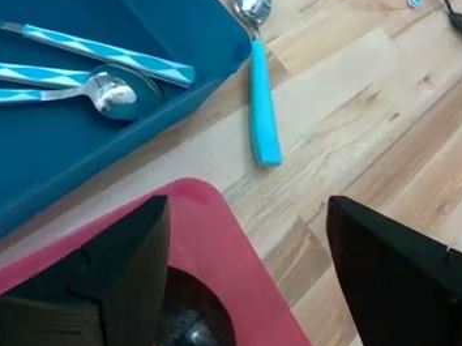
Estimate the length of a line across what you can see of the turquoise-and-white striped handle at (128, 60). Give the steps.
Physical size ≈ 12.1 cm
Edges: (21, 32), (194, 78)
Apparent size = √((194 − 21)² + (78 − 32)²) = 179 px
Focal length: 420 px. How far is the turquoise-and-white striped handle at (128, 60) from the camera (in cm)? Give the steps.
Distance from the camera = focal length × physical size / apparent size = 420 × 12.1 / 179 = 28.4 cm
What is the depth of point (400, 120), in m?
0.392
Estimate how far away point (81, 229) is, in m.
0.249
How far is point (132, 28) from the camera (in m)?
0.324
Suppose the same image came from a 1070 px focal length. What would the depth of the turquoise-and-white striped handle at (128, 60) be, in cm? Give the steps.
Distance from the camera = focal length × physical size / apparent size = 1070 × 12.1 / 179 = 72.3 cm
